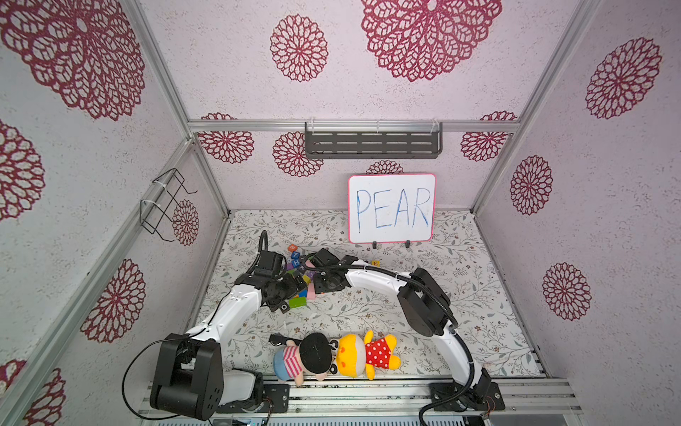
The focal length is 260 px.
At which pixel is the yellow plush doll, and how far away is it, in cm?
(355, 356), 76.3 cm
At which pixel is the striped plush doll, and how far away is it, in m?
(312, 356), 0.743 m
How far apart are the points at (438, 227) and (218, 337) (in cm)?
100.0
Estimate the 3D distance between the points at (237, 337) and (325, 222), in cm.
58.2
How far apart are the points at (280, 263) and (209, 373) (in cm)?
34.7
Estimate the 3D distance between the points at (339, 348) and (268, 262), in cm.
33.7
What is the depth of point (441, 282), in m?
1.005
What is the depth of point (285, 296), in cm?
77.6
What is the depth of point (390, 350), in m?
0.792
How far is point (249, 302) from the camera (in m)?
0.570
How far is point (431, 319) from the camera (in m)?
0.565
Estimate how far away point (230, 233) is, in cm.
116.0
